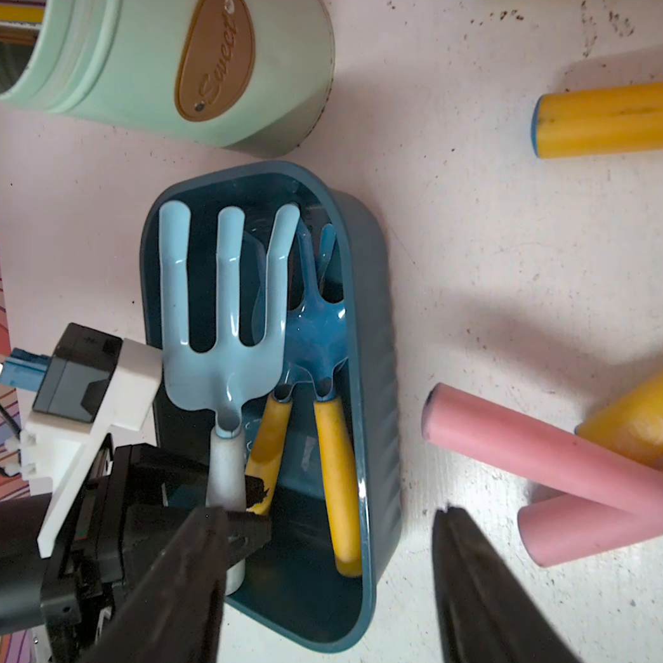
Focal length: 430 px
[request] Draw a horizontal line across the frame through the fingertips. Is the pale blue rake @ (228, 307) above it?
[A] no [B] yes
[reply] B
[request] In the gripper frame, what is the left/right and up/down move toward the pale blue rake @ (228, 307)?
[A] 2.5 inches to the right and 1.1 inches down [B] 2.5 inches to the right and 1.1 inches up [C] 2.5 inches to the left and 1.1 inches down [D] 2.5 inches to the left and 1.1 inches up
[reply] C
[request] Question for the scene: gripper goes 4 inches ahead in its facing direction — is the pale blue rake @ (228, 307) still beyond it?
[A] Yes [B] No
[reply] A
